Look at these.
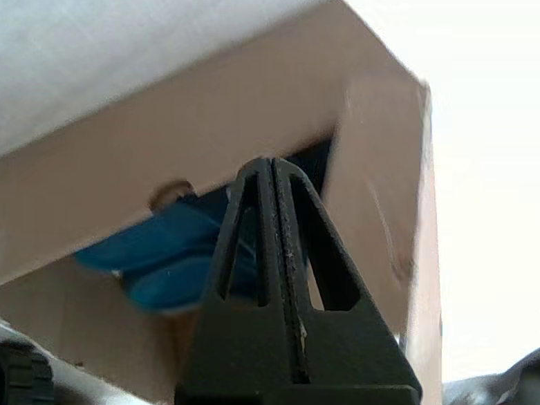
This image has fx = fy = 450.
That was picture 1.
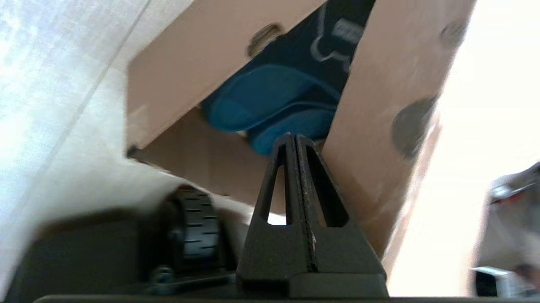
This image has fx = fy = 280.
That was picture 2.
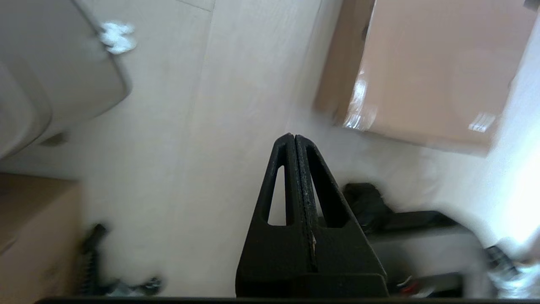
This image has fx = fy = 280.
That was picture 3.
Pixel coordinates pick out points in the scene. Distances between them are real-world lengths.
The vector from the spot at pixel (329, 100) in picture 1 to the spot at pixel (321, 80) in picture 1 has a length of 0.02 metres.
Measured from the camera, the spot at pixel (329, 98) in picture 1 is 0.25 metres away.
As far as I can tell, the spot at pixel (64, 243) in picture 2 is 0.44 metres from the camera.
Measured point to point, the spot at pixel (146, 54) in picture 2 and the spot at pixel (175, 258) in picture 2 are 0.32 metres apart.
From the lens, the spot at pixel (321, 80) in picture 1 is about 0.26 metres away.
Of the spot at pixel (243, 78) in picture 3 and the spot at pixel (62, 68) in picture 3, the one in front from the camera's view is the spot at pixel (62, 68) in picture 3.
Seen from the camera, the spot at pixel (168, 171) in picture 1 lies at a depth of 0.26 metres.
